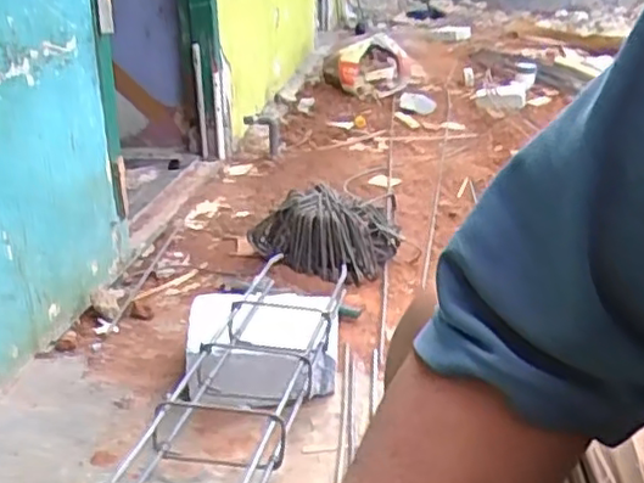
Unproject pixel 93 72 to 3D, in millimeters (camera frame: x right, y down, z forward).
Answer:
(-446, -330, 1484)

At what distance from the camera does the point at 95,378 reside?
1.216m

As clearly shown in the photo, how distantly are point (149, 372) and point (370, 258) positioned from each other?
0.559 metres

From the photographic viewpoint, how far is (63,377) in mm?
1213

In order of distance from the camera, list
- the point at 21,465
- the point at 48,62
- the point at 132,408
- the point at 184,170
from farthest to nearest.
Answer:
the point at 184,170
the point at 48,62
the point at 132,408
the point at 21,465

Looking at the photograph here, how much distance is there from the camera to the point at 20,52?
48.27 inches

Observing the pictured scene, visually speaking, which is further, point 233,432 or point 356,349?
point 356,349

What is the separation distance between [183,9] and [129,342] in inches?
51.14

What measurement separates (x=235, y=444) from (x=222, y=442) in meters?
0.019

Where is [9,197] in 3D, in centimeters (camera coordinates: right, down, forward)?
(-48.6, -6.8, 118.4)

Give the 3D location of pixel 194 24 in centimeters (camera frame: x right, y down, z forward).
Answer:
(-39.3, -66.6, 233.7)

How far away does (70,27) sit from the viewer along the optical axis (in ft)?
4.589

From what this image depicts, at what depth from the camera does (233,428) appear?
1.084 meters

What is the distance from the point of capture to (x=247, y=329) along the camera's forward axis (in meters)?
1.114

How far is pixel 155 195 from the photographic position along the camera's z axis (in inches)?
79.99

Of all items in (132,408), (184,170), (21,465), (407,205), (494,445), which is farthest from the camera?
(184,170)

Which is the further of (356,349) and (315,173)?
(315,173)

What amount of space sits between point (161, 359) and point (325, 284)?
368mm

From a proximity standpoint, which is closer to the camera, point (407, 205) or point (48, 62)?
point (48, 62)

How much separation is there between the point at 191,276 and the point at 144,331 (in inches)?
9.41

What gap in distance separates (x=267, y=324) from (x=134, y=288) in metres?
0.481

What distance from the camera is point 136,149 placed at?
8.206 ft

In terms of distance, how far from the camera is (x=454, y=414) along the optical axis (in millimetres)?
367
